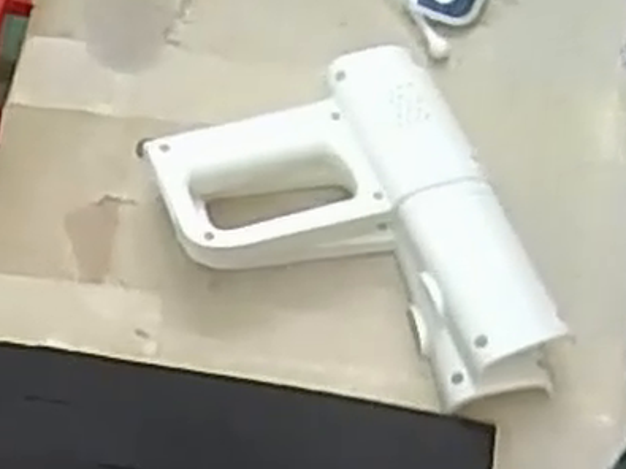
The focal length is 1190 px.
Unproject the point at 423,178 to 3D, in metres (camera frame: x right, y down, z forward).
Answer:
(0.063, -0.032, 0.679)

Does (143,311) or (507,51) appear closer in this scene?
(143,311)

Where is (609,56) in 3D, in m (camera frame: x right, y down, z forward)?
(0.191, -0.115, 0.777)

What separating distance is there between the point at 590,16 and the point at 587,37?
1.7 cm

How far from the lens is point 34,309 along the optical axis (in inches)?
27.86

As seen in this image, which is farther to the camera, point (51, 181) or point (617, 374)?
point (51, 181)

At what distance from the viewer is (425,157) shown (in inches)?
26.78

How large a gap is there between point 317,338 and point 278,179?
9.5 cm

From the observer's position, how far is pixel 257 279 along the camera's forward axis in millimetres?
699

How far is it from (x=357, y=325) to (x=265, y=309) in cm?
5.6

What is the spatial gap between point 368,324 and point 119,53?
274 millimetres

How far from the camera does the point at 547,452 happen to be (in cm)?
66.0

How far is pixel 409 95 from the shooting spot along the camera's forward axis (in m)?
0.69

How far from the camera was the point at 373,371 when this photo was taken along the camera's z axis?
0.67 metres

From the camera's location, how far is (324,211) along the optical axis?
68.8cm

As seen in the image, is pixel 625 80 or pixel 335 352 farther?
pixel 625 80

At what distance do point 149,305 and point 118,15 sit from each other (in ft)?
0.74

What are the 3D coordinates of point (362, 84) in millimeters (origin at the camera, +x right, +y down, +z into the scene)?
(29, -88, 699)

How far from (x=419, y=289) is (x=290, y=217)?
0.08 meters

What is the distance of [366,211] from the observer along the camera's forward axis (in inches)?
26.93

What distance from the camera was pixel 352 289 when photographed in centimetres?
68.5
